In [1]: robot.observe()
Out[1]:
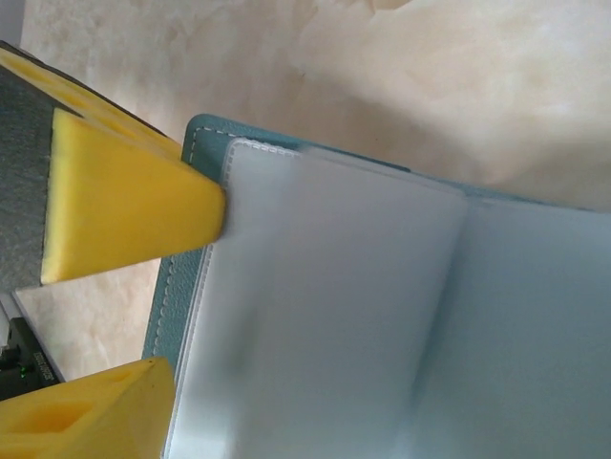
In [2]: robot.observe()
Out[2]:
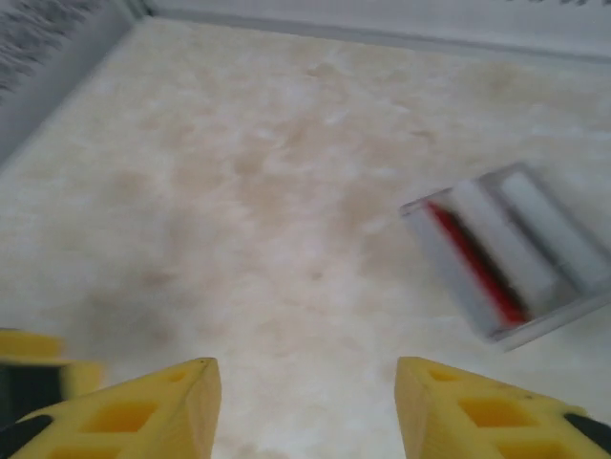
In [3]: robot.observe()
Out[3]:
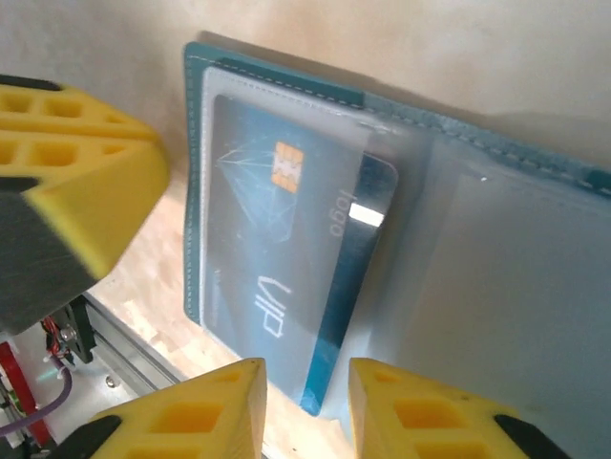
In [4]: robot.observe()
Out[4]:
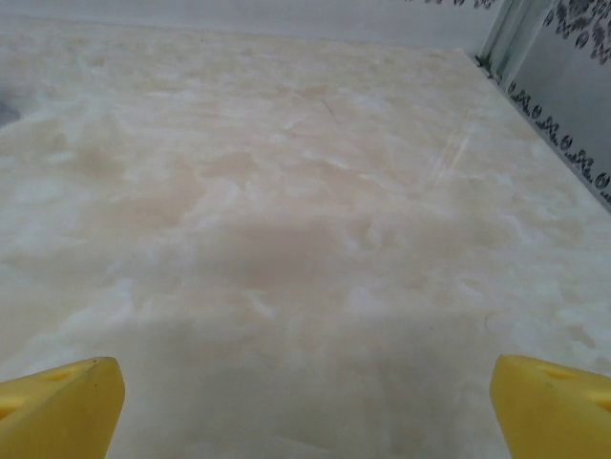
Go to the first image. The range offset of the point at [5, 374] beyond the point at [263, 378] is 8.3 inches.
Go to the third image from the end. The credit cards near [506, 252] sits 8.8 inches from the camera.
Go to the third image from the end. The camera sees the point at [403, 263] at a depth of 12.1 inches.
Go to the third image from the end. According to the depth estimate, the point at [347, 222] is 13.3 inches from the camera.
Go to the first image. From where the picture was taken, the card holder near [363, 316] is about 3.7 inches away.
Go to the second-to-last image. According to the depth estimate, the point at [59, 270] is 4.0 inches from the camera.
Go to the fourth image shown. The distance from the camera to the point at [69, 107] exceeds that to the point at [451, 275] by 2.5 inches.
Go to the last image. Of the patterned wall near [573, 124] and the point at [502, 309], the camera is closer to the point at [502, 309].
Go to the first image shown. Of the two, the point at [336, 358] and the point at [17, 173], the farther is the point at [336, 358].
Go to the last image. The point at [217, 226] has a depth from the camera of 8.1 inches.
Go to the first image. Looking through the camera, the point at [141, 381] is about 3.1 inches away.
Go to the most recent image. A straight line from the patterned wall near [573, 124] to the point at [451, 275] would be 11.5 inches long.
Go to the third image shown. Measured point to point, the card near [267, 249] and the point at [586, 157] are 2.9 inches apart.
